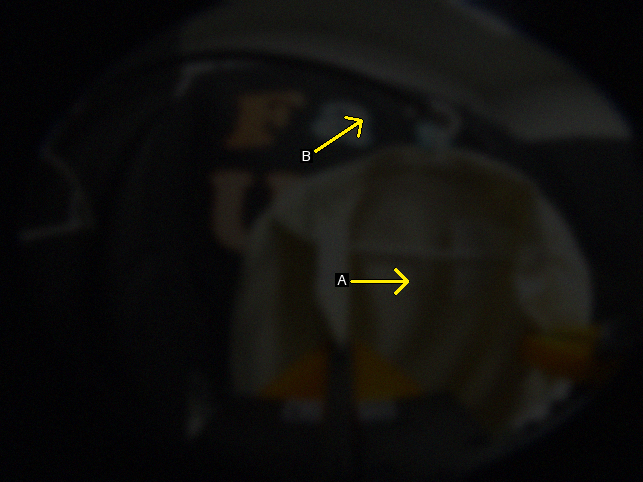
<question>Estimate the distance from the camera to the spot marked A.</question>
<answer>18.4 cm</answer>
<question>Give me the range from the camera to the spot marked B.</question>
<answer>69.0 cm</answer>
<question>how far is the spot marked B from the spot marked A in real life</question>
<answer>76.5 cm</answer>
